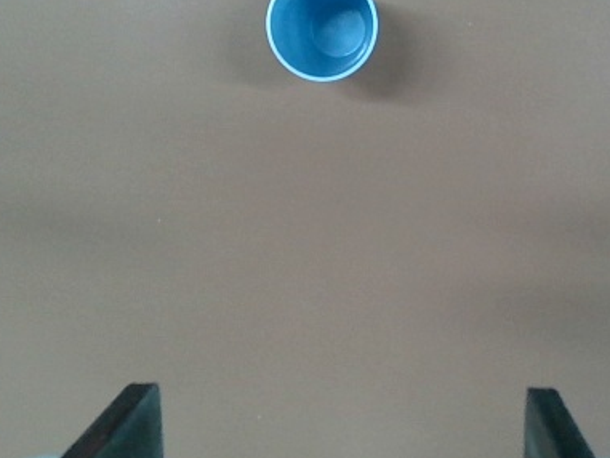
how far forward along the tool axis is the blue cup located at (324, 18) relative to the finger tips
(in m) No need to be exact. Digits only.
0.39
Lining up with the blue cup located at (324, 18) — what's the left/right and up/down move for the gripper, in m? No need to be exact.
0.04 to the left; 0.15 up
